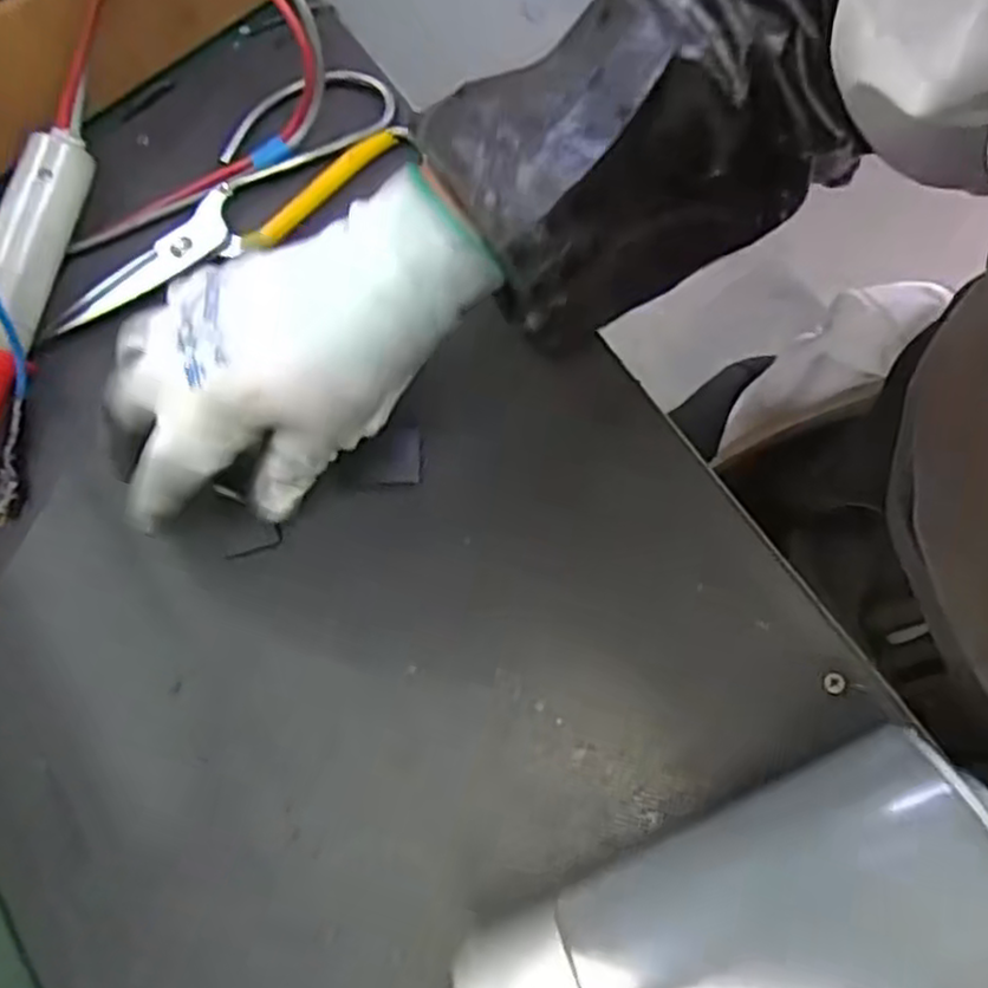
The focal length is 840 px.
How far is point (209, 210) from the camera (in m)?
0.396
